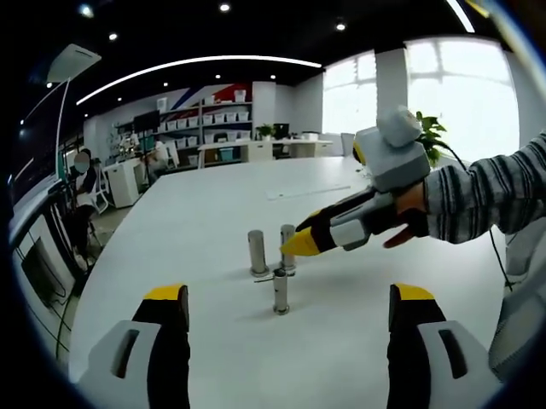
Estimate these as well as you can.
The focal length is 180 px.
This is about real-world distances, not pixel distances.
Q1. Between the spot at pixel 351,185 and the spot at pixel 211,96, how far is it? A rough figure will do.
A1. roughly 204 inches

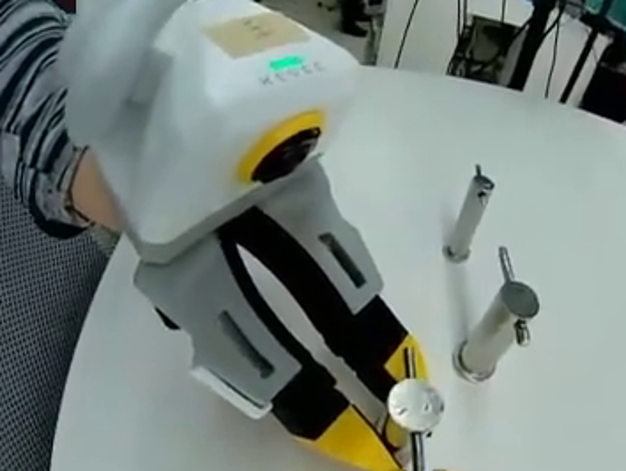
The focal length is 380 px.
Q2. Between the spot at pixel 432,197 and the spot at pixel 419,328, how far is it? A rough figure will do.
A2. roughly 5 inches

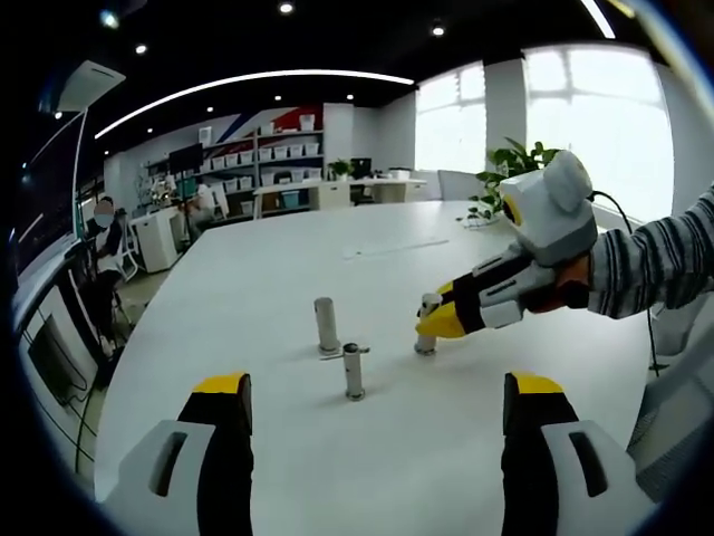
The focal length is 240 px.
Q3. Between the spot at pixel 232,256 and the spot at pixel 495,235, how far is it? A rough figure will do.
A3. roughly 31 inches

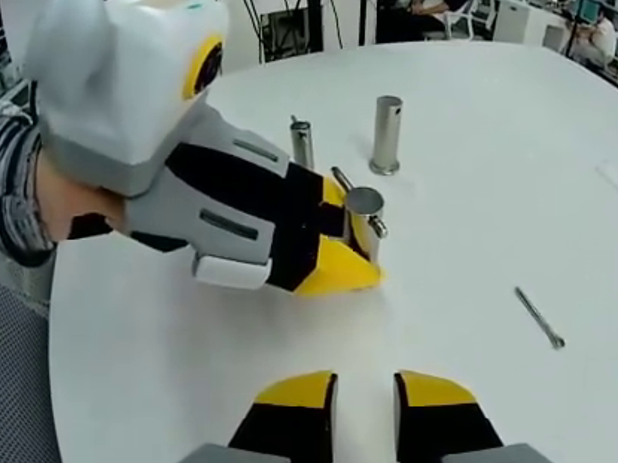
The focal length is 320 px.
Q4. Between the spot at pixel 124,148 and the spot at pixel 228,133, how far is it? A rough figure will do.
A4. roughly 3 inches

